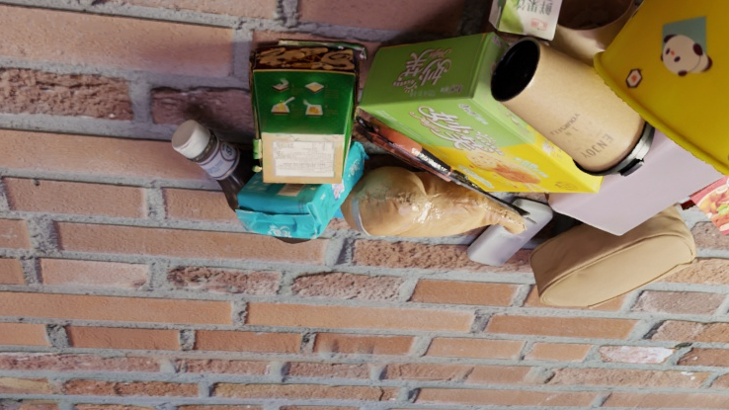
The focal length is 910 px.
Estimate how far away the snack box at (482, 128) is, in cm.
89.5
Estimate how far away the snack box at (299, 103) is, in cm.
89.4
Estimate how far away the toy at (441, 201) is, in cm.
103.6
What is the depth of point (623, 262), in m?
1.097
